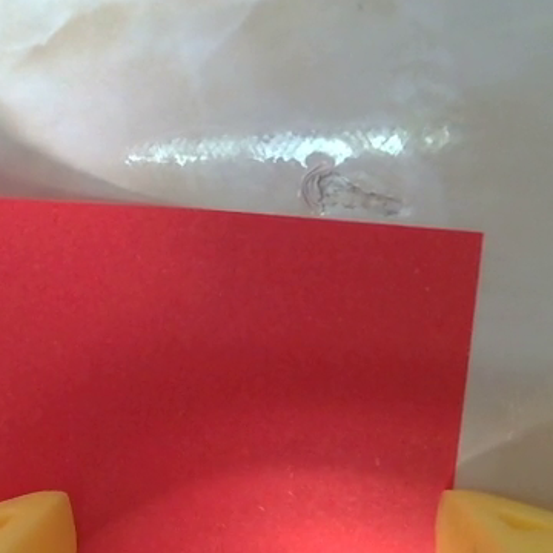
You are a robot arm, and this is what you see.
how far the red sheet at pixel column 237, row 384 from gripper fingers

0.021 m.

